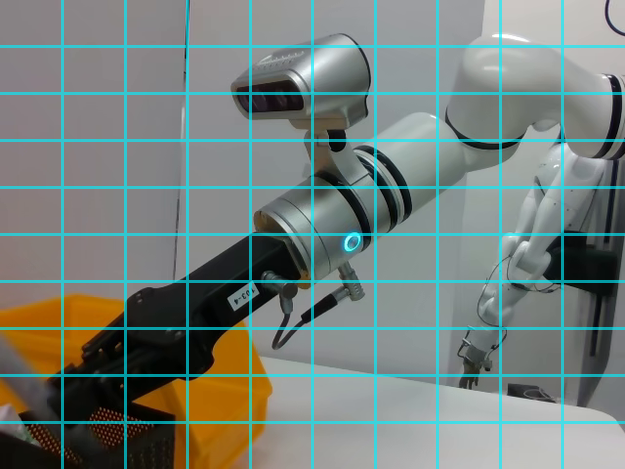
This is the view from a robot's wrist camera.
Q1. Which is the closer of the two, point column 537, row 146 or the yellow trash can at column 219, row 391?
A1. The yellow trash can at column 219, row 391

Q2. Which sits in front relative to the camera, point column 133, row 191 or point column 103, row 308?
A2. Point column 103, row 308

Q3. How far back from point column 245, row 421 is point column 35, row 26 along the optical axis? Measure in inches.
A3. 3.3 in

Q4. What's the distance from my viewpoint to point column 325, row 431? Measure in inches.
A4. 23.8 in

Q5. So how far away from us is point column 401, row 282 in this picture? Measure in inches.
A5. 31.5 in

